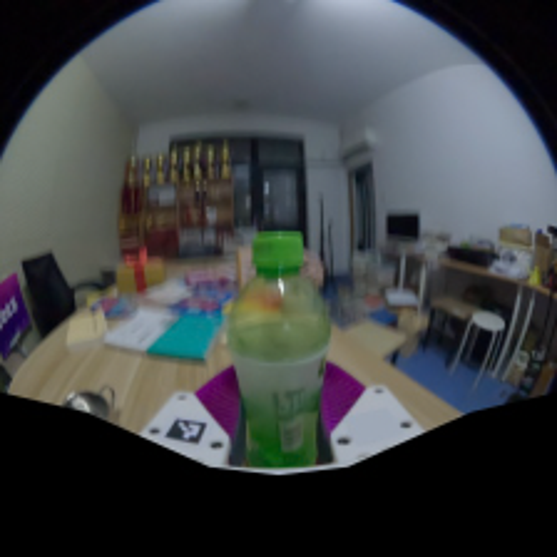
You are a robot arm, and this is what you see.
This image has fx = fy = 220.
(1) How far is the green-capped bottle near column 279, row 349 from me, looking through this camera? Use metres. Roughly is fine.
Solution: 0.09 metres
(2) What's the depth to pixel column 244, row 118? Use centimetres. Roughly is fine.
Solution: 288 centimetres
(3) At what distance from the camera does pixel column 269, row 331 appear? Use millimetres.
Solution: 88 millimetres
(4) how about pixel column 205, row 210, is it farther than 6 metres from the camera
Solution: Nope
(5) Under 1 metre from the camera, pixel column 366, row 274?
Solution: Nope
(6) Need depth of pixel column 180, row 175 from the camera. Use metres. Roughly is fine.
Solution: 2.67 metres
